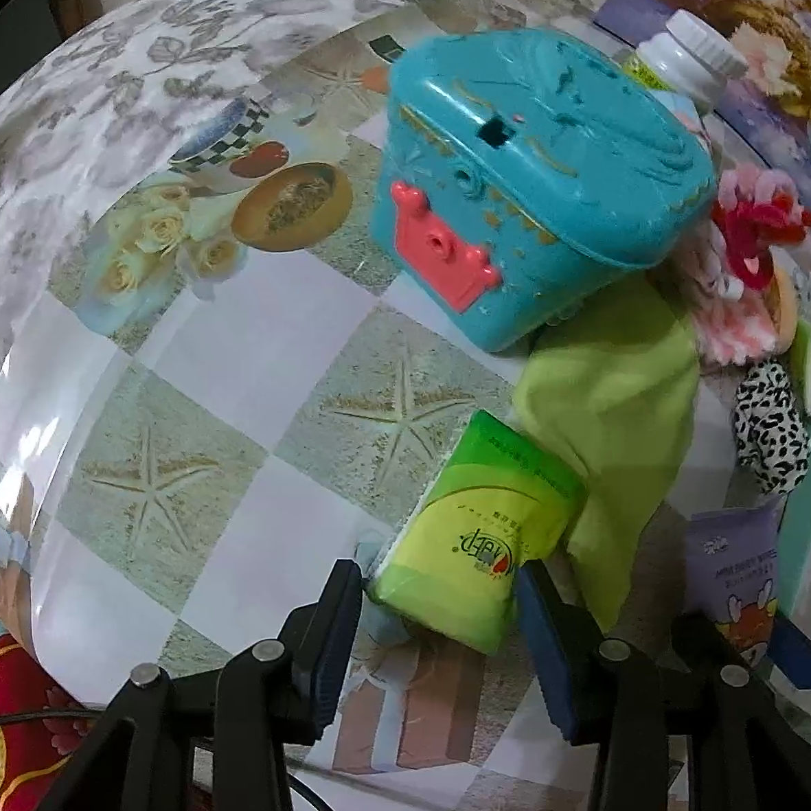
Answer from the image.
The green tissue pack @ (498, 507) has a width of 1.3 in.
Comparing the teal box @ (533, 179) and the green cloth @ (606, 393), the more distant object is the green cloth.
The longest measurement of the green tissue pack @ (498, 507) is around 2.4 in.
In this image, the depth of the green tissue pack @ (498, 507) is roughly 4.6 in.
